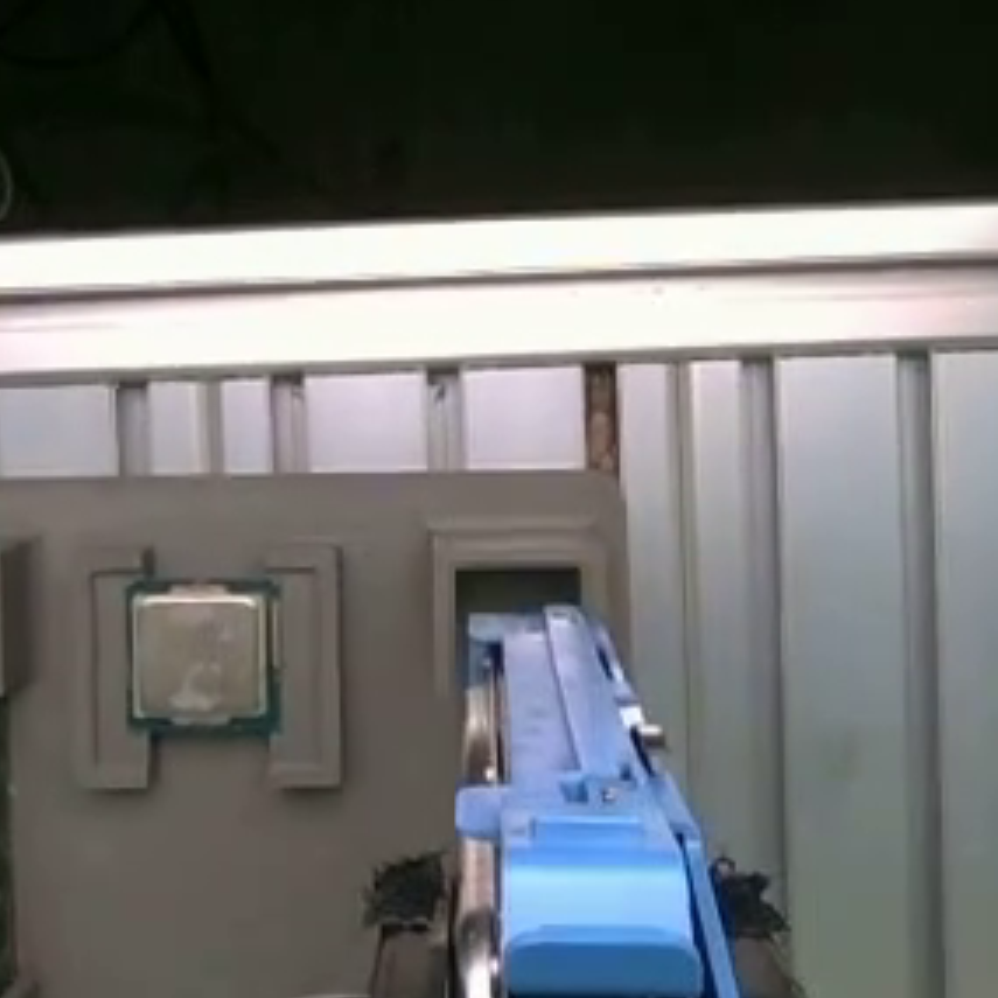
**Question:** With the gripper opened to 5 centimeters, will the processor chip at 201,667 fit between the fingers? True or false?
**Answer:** true

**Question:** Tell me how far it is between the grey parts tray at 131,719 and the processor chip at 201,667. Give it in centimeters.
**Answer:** roughly 2.2 centimeters

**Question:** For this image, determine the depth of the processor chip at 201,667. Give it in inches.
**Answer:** roughly 13.1 inches

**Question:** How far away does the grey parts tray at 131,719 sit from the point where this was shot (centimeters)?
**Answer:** roughly 33.5 centimeters

